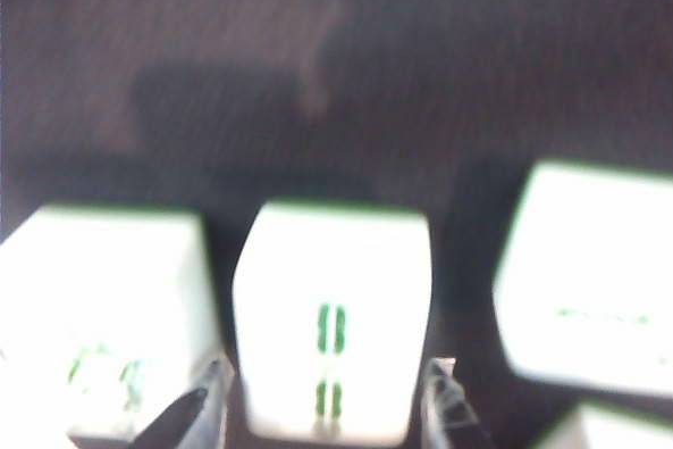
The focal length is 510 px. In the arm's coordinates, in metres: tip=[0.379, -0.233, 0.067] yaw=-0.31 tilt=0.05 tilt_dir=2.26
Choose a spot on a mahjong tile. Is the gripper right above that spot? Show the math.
Mahjong tile: at (331, 319)
Where the gripper would land: (323, 377)
Error right in the image ≈ 0.001 m
Error up in the image ≈ 0.015 m
Image right, in the arm's axes = (cos(yaw), sin(yaw)) = (cos(-0.31), sin(-0.31)) = (0.952, -0.305)
Image up, in the arm's axes = (-sin(yaw), cos(yaw)) = (0.305, 0.952)
Move = error right · image right + error up · image up = 0.001 · (0.952, -0.305) + 0.015 · (0.305, 0.952) = (0.006, 0.014) m
New position = tip + move = (0.379, -0.233) + (0.006, 0.014) = (0.385, -0.219) m
Length of the move = √(0.006² + 0.014²) = 0.015 m
Lined up (within 0.02 m)? 0.015 < 0.02, so yes
